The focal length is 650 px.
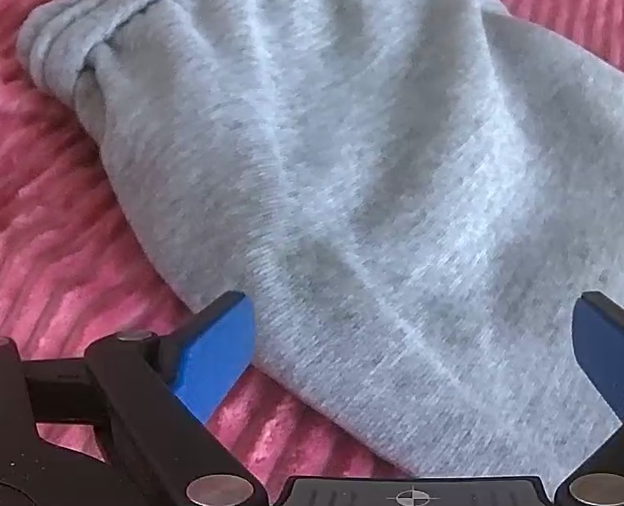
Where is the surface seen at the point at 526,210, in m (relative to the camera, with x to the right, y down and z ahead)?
(0.079, -0.015, 0.235)

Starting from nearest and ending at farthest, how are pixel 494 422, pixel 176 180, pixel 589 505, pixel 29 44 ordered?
pixel 589 505 < pixel 494 422 < pixel 176 180 < pixel 29 44

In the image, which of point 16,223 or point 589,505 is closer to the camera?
point 589,505

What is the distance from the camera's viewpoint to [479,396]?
19.4 centimetres

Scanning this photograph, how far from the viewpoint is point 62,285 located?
22.8cm

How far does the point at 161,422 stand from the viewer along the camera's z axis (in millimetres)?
82

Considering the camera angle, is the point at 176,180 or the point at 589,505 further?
the point at 176,180

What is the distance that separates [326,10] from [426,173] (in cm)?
10.6

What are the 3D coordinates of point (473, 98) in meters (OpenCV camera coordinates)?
(0.066, -0.063, 0.261)

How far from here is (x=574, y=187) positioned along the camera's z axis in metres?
0.247

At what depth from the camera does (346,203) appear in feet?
0.756

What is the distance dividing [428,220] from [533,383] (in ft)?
0.221

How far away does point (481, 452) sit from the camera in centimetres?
18.2

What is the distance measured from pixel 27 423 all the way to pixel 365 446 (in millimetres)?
131

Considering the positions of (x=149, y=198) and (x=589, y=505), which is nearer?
(x=589, y=505)

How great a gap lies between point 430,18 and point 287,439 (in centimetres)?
20.5

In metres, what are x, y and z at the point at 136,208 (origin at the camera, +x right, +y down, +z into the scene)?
(-0.062, -0.014, 0.227)

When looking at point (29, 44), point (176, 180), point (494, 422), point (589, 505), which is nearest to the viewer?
point (589, 505)

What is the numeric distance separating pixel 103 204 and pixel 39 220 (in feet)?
0.091

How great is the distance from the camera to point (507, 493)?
0.064 meters

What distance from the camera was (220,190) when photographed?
0.217m

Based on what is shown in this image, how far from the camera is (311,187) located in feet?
0.745

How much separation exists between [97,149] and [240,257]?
0.114m
